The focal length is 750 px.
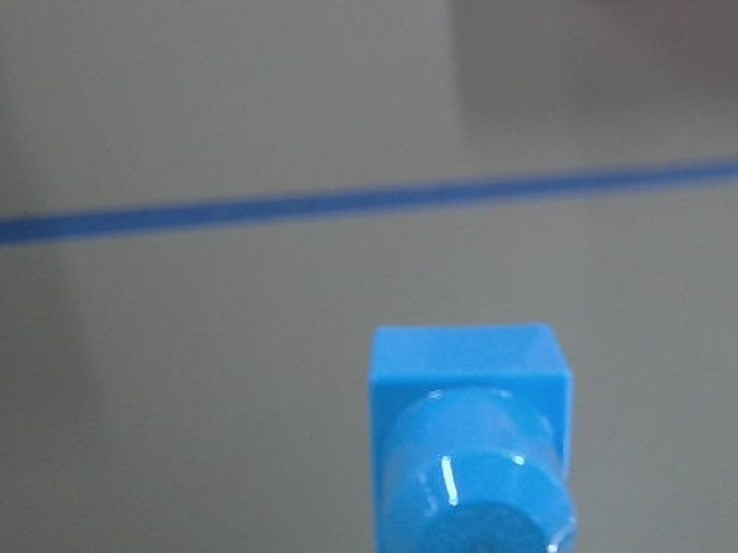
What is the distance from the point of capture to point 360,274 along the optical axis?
0.324 m

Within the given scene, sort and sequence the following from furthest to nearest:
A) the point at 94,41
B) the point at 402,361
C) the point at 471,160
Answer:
the point at 471,160 → the point at 94,41 → the point at 402,361

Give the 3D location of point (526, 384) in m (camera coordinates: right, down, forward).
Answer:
(0.031, 0.021, 0.149)

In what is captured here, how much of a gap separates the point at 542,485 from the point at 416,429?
0.085 feet

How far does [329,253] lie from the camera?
32.0 cm

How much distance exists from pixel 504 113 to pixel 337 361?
13.5 cm

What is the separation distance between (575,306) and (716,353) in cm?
8.5

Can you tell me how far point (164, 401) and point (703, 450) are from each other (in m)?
0.260

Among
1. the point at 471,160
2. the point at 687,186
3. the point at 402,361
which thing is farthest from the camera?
the point at 687,186

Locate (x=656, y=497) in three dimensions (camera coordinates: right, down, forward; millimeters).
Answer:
(140, 108, 367)

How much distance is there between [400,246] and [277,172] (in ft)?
0.203

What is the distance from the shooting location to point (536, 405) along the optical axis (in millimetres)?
150

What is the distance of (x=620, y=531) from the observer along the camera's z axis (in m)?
0.363

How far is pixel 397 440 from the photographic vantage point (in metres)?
0.150

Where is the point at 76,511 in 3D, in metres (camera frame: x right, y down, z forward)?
(-0.111, 0.090, 0.299)

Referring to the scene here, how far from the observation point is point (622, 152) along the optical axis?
14.01 inches

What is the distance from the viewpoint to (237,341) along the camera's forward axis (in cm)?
31.2

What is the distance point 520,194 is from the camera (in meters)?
0.343

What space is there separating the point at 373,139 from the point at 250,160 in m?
0.054

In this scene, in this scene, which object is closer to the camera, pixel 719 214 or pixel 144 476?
pixel 144 476

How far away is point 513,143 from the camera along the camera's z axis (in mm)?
341

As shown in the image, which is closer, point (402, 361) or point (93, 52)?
point (402, 361)
